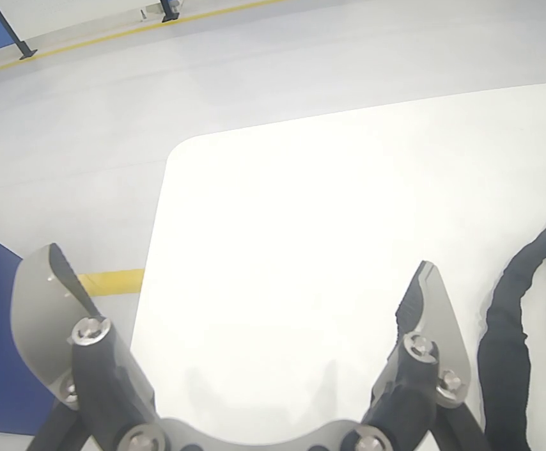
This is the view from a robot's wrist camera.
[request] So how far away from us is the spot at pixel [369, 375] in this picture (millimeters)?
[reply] 266 millimeters
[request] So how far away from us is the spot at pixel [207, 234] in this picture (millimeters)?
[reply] 393 millimeters
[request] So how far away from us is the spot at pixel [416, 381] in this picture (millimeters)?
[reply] 74 millimeters
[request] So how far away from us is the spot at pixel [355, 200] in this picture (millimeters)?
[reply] 394 millimeters
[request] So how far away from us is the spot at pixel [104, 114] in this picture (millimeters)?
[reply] 1905 millimeters
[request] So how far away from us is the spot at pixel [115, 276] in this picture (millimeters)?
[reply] 1206 millimeters
